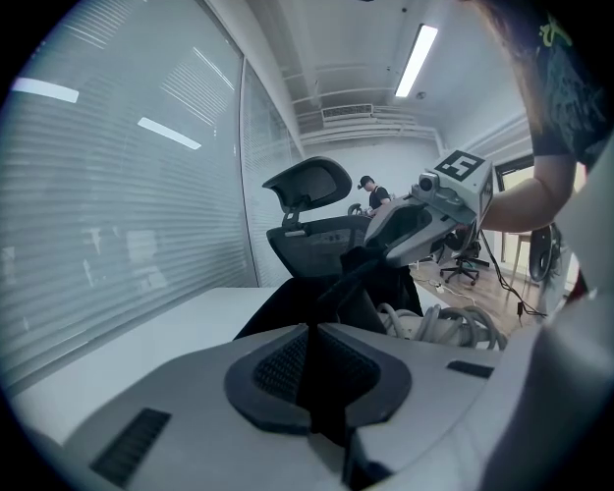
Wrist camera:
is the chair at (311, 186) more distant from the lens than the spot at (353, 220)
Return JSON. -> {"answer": true}
